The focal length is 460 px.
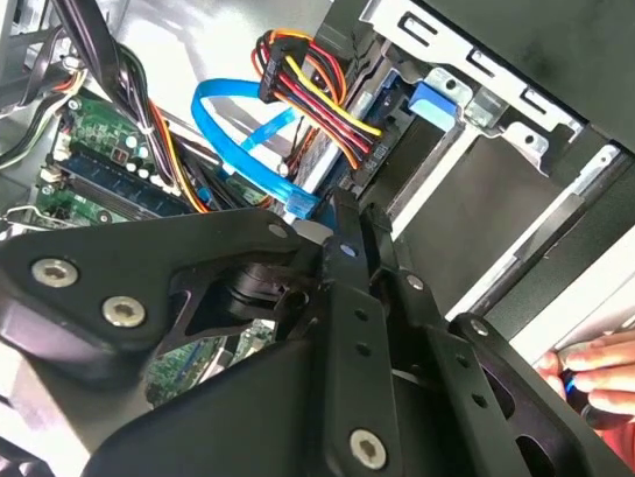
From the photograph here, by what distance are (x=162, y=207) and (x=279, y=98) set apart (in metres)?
0.177

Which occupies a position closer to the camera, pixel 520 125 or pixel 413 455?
pixel 413 455

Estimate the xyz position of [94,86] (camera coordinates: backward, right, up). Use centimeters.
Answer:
(-31.4, -15.1, 10.3)

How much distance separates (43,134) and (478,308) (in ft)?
1.030

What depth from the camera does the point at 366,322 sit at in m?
0.091

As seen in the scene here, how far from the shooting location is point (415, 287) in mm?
128

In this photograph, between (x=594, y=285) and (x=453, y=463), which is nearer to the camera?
(x=453, y=463)

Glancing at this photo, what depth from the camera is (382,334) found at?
0.091 meters

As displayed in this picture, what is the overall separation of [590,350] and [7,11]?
1.484 ft

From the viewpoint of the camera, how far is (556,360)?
1.361ft

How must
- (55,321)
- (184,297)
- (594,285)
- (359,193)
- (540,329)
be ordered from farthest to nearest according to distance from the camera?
1. (540,329)
2. (594,285)
3. (359,193)
4. (184,297)
5. (55,321)

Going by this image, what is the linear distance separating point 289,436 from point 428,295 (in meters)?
0.069

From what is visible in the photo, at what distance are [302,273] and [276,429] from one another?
0.051 meters

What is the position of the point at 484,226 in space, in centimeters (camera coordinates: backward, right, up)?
(-24.0, 8.7, 0.6)

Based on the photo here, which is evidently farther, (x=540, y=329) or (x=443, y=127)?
(x=540, y=329)

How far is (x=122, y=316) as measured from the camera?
0.233 feet

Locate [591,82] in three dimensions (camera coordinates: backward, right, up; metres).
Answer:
(-0.141, 0.085, 0.048)

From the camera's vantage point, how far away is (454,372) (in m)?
0.090

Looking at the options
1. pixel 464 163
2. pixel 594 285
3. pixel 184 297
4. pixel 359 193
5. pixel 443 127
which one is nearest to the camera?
pixel 184 297

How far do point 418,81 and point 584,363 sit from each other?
34.6cm

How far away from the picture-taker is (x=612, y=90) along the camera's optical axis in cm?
14.2

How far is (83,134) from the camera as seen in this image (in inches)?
12.67

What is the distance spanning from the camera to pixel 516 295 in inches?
7.11
